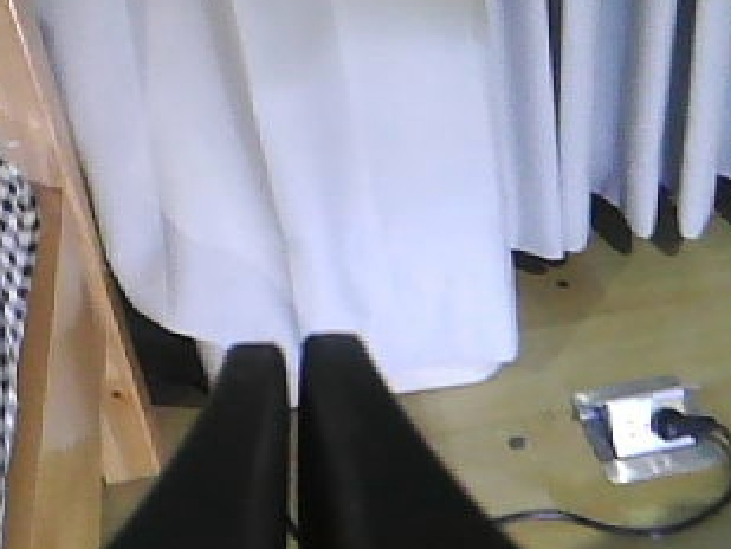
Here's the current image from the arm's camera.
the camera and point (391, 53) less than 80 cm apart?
No
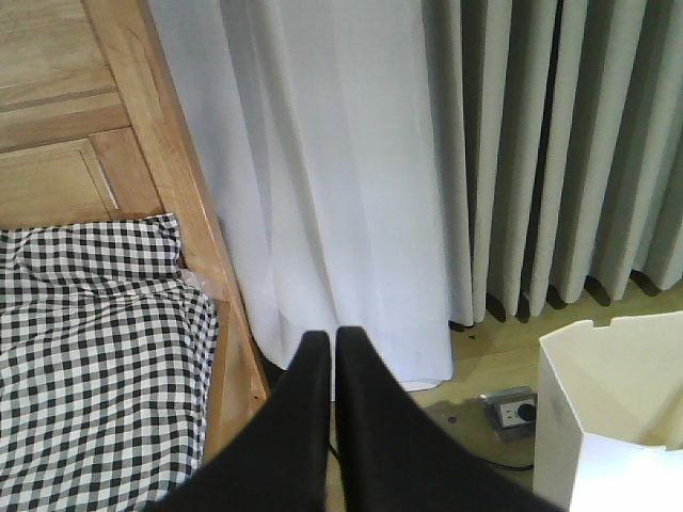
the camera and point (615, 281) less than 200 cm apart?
Yes
